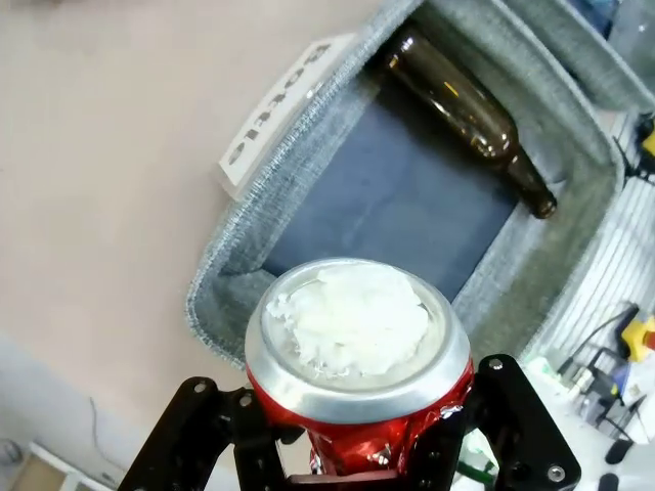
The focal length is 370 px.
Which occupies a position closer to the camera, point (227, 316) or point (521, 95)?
point (227, 316)

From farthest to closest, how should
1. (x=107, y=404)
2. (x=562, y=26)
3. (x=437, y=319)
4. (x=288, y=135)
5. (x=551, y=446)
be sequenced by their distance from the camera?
(x=107, y=404), (x=562, y=26), (x=288, y=135), (x=437, y=319), (x=551, y=446)

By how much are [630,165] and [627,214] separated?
8.9cm

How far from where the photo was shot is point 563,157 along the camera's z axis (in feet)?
0.91

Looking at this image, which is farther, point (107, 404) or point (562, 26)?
point (107, 404)

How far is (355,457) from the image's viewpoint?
8.6cm

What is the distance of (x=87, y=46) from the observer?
0.21 m

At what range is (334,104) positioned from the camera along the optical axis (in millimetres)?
253

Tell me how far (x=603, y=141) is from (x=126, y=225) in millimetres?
373

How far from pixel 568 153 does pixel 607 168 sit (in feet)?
0.13

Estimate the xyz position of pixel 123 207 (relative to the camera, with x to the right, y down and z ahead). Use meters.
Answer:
(-0.151, -0.032, 0.244)

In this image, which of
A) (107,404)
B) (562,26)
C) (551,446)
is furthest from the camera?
(107,404)

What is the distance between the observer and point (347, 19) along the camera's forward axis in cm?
24.7

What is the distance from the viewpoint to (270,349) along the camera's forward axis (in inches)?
3.83

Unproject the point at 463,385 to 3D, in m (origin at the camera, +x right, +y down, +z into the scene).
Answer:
(0.040, 0.040, 0.100)

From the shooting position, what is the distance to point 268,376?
0.10 m

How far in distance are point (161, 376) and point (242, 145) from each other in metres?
0.20

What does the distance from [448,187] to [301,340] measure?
8.91 inches

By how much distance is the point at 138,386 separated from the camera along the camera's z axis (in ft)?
0.89

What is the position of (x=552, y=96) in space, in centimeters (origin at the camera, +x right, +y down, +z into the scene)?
(16.9, -11.7, 22.7)

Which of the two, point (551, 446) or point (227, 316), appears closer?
point (551, 446)

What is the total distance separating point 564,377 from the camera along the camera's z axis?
20.27 inches

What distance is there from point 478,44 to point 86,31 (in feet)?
0.98
